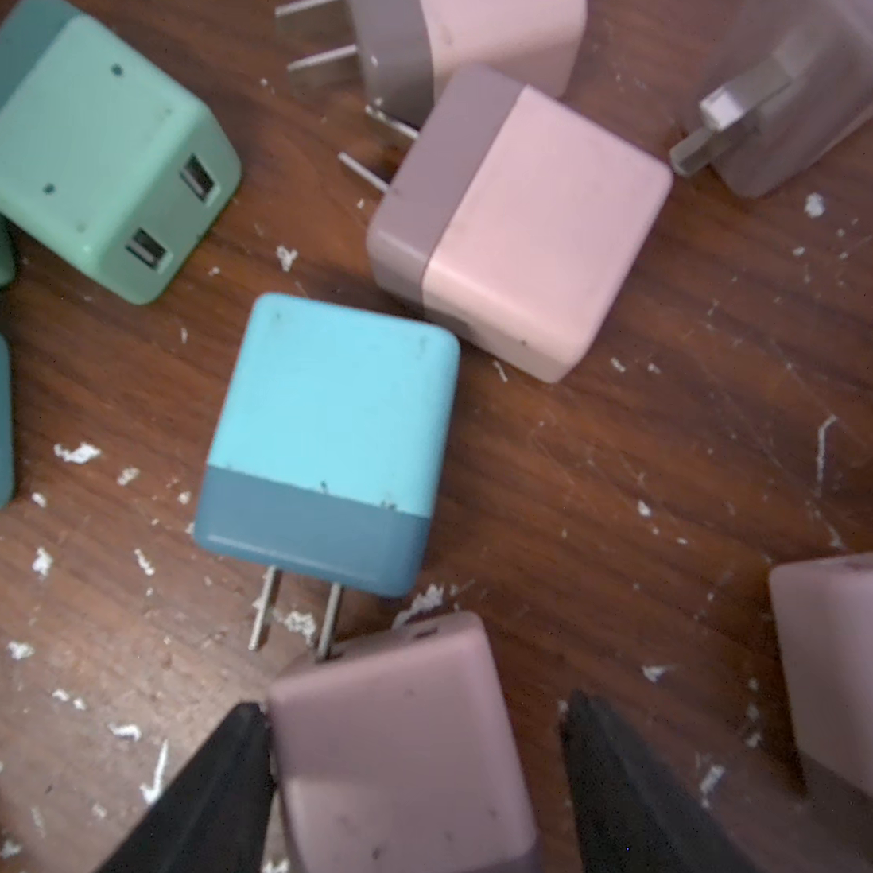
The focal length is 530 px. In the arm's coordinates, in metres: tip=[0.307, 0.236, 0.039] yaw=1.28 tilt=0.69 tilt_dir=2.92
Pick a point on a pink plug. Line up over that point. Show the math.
Pink plug: at (399, 765)
Where the gripper would land: (403, 733)
Error right in the picture ≈ 0.000 m
Error up in the picture ≈ -0.003 m
Picture right, in the arm's axes = (cos(yaw), sin(yaw)) = (cos(1.28), sin(1.28)) = (0.287, 0.958)
Picture up, in the arm's axes = (-sin(yaw), cos(yaw)) = (-0.958, 0.287)
Move = error right * picture right + error up * picture up = 0.000 * (0.287, 0.958) + (-0.003) * (-0.958, 0.287) = (0.003, -0.001) m
Target = tip + move = (0.307, 0.236) + (0.003, -0.001) = (0.310, 0.235) m
Distance to move = sqrt(0.003^2 + (-0.001)^2) = 0.003 m
Lined up before moving (within 0.02 m)? 0.003 < 0.02, so yes
